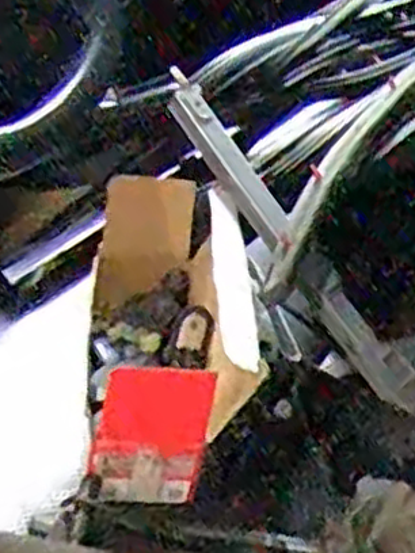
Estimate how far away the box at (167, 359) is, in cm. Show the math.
Endpoints: (181, 179), (177, 504)
Real size ≈ 22.6 cm
Size in pixels = √((181 − 177)² + (504 − 179)²) = 325 px
Focal length ≈ 920 px
Distance = focal length × real size / size in pixels = 920 × 22.6 / 325 = 64.0 cm
